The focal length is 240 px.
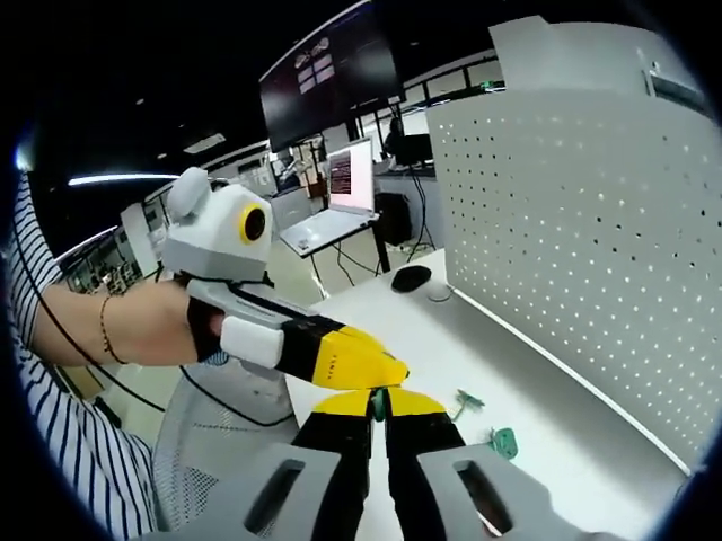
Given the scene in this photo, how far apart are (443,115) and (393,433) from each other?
409 millimetres

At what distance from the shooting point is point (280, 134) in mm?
717

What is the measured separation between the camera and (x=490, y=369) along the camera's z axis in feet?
1.031

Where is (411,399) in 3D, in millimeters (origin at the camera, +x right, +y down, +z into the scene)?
(16, 53, 93)

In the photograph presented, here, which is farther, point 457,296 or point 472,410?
point 457,296

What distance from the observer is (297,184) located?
4.189m

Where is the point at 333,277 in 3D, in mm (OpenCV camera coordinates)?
(-415, 3, 2342)

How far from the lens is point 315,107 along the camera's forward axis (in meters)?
0.564

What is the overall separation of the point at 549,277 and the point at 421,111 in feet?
16.524

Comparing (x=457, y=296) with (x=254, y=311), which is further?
(x=457, y=296)

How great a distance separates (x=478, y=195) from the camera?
1.079 ft

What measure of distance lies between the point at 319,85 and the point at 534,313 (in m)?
0.760

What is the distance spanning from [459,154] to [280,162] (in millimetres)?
5614

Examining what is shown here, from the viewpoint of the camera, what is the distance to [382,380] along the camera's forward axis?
0.117 metres

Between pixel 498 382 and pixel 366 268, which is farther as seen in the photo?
pixel 366 268

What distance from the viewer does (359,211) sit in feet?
2.451

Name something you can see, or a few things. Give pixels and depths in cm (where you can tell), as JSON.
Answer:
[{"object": "large monitor", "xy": [327, 68]}, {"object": "laptop", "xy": [339, 186], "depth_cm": 82.6}, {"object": "small metal hook", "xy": [466, 398], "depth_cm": 28.3}, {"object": "white perforated mounting plate", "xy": [587, 225]}, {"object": "black mouse", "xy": [412, 277], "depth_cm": 56.1}]

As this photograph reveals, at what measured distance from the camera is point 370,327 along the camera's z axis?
46.1 centimetres
